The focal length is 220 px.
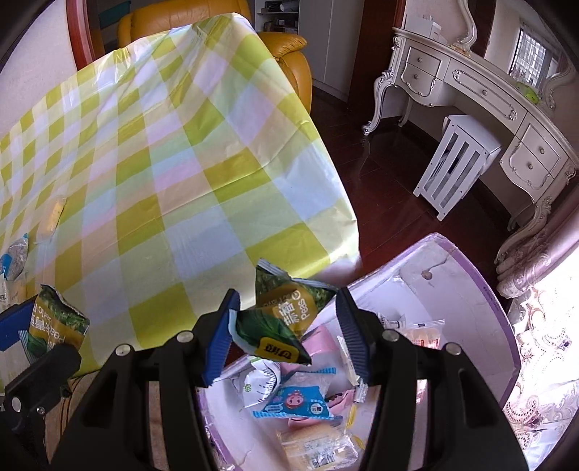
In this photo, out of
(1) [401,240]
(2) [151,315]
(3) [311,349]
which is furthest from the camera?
(1) [401,240]

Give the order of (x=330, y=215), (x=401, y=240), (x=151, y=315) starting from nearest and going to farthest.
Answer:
(x=151, y=315) < (x=330, y=215) < (x=401, y=240)

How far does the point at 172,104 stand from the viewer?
0.925 ft

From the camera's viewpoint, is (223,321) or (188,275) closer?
(223,321)

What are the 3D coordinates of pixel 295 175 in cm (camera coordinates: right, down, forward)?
(0.7, -6.0, 20.8)

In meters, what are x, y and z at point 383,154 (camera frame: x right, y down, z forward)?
(0.596, -0.531, 1.244)

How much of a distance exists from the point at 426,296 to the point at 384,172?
3.413ft

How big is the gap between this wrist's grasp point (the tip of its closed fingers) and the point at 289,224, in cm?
7.8

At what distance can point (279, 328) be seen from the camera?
0.308ft

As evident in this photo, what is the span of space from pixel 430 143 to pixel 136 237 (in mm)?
1803

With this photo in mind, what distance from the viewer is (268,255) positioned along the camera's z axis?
0.574 ft

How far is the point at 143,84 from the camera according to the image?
0.995ft

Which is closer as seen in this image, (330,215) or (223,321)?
(223,321)

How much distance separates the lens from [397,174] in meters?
1.148

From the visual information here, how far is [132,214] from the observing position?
19.3 cm

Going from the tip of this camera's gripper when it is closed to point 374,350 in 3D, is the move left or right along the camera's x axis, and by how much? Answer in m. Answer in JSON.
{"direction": "right", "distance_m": 0.030}

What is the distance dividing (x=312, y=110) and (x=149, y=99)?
1454 millimetres

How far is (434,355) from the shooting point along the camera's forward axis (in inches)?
2.51

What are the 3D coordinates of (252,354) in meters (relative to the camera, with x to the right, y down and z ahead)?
(-0.017, 0.054, 0.094)

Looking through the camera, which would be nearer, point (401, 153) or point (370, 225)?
point (370, 225)

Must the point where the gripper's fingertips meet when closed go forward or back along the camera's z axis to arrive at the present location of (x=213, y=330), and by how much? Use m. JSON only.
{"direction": "back", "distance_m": 0.048}

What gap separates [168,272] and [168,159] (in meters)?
0.152

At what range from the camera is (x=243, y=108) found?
0.721ft

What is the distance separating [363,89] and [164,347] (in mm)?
1661

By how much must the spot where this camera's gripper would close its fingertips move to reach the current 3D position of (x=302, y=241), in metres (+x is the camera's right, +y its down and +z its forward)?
(0.010, -0.035, 0.054)

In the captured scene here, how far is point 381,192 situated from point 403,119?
87.6cm

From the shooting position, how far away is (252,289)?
0.528ft
